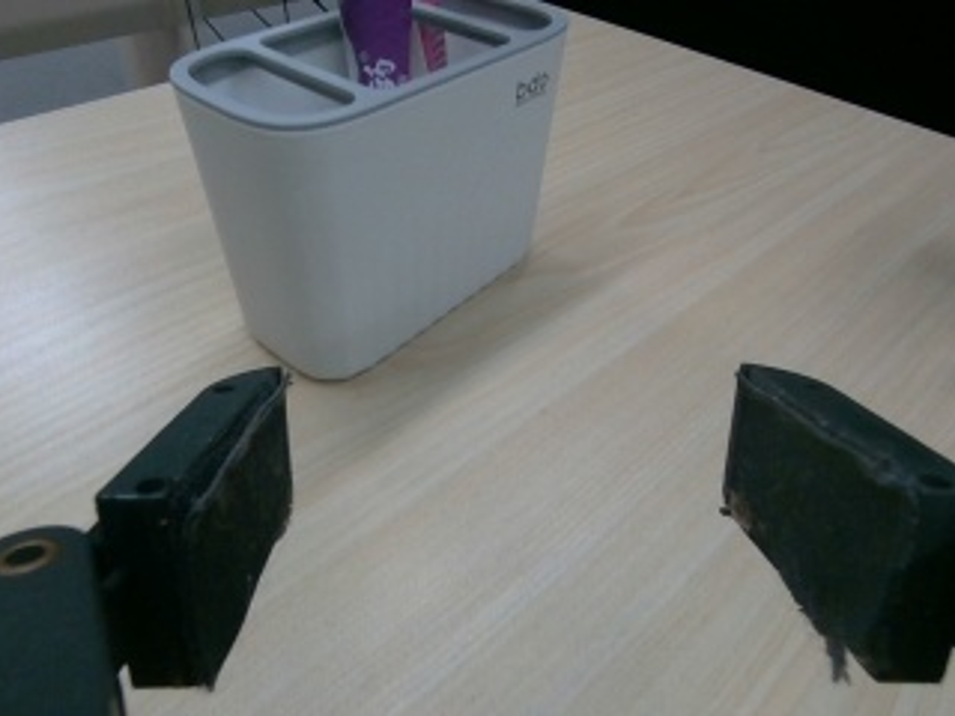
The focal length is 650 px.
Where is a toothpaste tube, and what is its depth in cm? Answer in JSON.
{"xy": [377, 52], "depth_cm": 24.0}
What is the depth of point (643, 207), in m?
0.379
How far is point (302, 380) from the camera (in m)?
0.268
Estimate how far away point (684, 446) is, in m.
0.252
